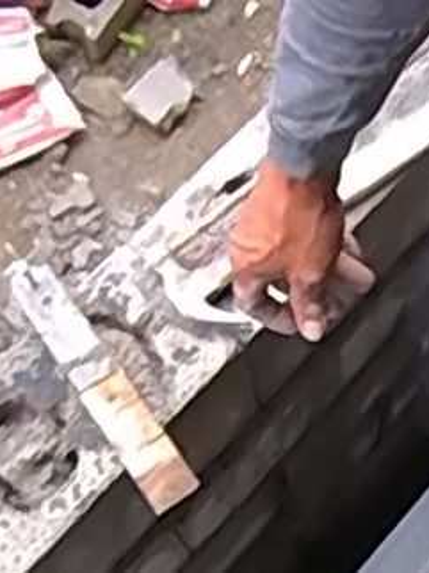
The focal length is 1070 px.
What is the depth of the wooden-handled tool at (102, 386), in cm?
92.7
